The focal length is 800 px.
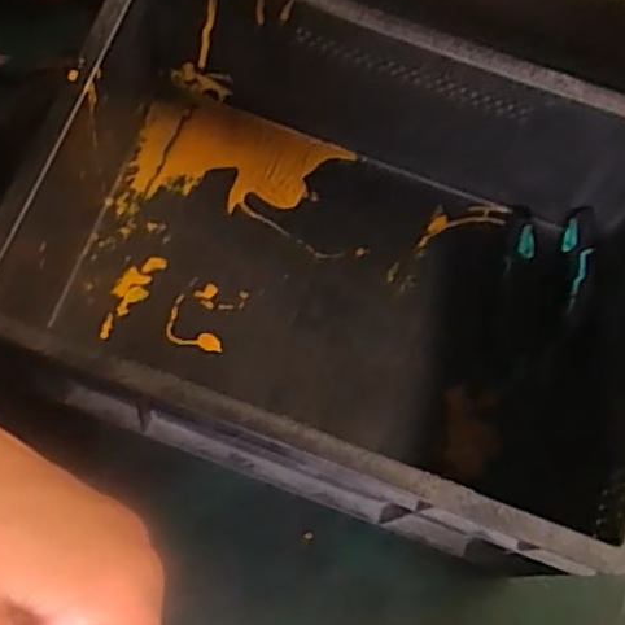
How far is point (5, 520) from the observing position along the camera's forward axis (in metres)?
0.151

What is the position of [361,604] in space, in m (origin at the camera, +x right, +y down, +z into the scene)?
(0.028, 0.170, 0.461)

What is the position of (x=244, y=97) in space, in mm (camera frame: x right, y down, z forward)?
(-46, -140, 539)

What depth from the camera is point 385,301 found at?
532 mm

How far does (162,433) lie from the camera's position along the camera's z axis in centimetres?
46.2

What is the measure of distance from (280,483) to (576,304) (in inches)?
8.18

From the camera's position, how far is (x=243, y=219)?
53.2 centimetres

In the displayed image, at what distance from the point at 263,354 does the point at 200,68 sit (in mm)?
190

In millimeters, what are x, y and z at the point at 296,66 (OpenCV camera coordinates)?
(-11, -148, 502)

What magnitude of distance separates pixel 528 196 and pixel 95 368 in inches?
12.43

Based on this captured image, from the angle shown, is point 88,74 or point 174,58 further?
point 174,58

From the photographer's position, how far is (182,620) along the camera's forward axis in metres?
0.446

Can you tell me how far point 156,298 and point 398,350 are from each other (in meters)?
0.157

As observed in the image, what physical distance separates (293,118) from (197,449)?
23.1 centimetres

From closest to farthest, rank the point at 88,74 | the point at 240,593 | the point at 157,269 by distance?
the point at 88,74, the point at 240,593, the point at 157,269

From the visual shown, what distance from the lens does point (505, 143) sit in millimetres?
506

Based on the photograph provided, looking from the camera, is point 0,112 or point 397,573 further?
point 0,112

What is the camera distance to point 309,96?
52.4cm

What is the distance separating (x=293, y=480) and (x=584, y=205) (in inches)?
9.91

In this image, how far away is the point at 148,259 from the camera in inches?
19.87

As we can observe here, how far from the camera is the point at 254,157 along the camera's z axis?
1.785 feet

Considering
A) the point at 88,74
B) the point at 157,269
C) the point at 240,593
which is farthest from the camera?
the point at 157,269

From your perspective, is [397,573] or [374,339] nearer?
[397,573]
